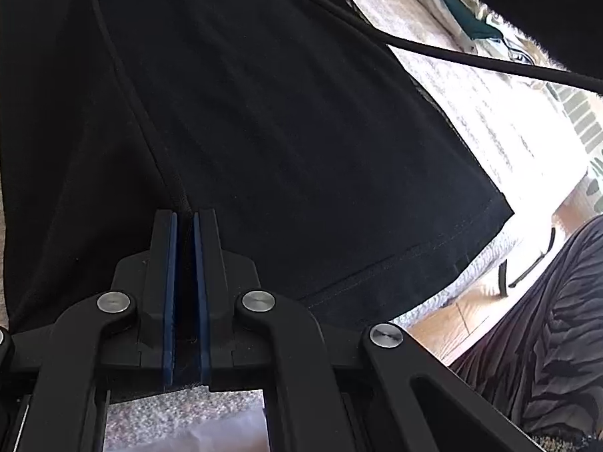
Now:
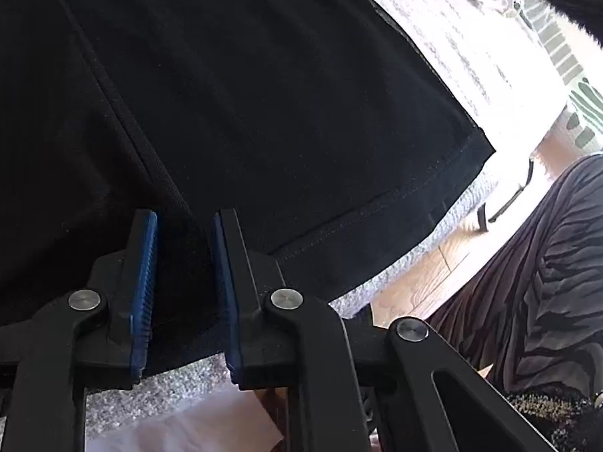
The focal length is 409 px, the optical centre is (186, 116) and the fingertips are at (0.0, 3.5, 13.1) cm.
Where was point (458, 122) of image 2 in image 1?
[482, 188]
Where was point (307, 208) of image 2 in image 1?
[354, 252]
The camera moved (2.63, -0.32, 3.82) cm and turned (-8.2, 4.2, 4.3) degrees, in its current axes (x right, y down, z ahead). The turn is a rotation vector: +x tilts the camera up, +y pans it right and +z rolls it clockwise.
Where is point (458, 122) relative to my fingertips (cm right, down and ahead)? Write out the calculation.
Same point in image 1: (482, 188)
Lens distortion: too large to triangulate
Estimated depth: about 24.1 cm
Right of the camera: about 19.1 cm
Down from the camera: about 0.5 cm
From the fingertips = (right, down, depth) - fingertips = (19.1, 0.5, 24.1) - (0.0, 3.5, 13.1) = (19.1, -3.0, 11.0) cm
If I closed now, would that point be between the fingertips? no
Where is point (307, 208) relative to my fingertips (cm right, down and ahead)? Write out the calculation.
Same point in image 1: (354, 252)
Lens distortion: too large to triangulate
Estimated depth: about 16.4 cm
Right of the camera: about 5.1 cm
Down from the camera: about 3.9 cm
From the fingertips = (right, down, depth) - fingertips = (5.1, 3.9, 16.4) - (0.0, 3.5, 13.1) = (5.1, 0.4, 3.3) cm
If I closed now, would that point be between the fingertips? no
